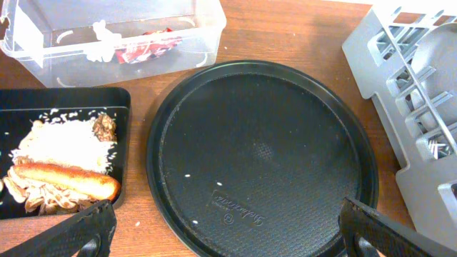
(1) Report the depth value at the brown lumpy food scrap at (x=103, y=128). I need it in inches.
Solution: around 14.1 inches
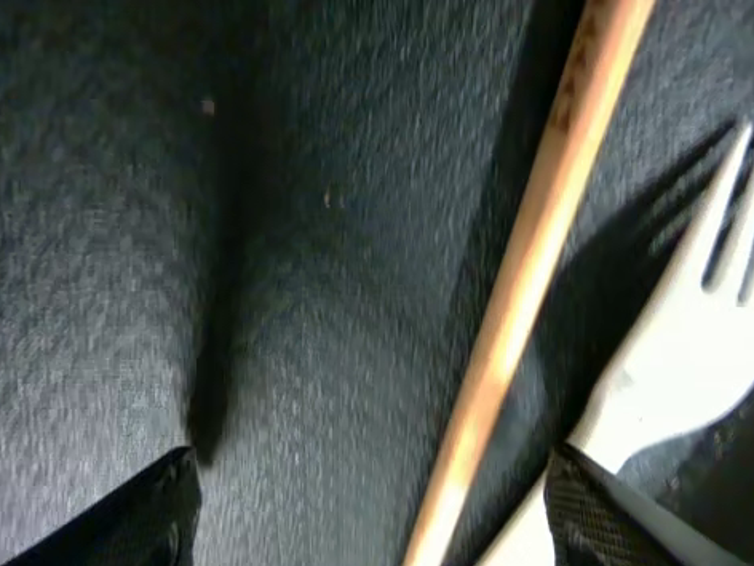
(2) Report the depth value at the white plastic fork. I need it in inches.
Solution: around 3.4 inches
